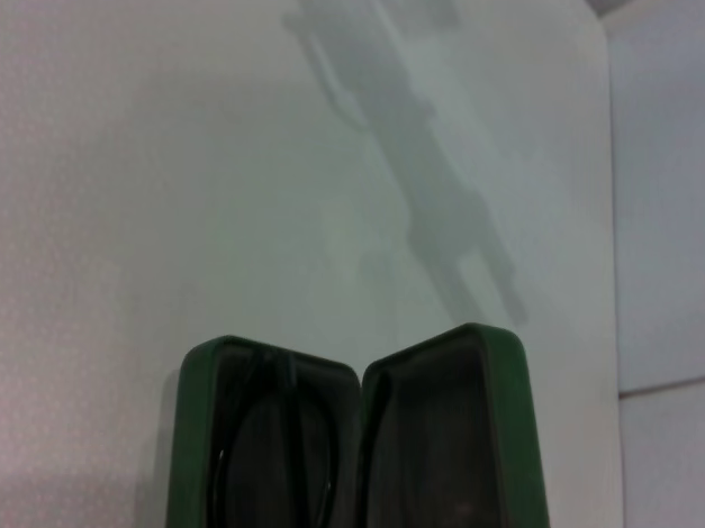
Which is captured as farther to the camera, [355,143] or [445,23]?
[445,23]

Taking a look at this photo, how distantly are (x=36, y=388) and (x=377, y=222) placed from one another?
187 mm

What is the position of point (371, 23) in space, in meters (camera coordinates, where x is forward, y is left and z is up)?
(0.398, -0.011, 0.140)

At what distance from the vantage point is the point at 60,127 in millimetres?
241

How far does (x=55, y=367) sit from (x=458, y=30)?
1.160 ft

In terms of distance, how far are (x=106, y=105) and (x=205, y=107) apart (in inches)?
1.81

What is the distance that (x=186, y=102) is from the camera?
0.285 metres

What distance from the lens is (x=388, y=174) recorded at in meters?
0.371

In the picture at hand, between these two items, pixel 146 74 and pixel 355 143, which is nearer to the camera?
pixel 146 74

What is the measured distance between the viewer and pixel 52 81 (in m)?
0.244

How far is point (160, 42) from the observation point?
0.936 feet

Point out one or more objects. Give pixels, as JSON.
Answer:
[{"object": "black glasses", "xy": [273, 469]}, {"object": "case", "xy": [361, 443]}]

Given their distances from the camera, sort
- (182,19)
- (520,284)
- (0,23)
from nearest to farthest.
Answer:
(0,23)
(182,19)
(520,284)

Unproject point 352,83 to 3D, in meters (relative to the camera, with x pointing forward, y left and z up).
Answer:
(0.370, 0.000, 0.098)

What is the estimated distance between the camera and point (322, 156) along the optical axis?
1.104 feet

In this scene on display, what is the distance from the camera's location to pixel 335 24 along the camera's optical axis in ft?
1.228

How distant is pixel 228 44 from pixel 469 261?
0.182 meters

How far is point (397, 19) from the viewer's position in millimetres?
417
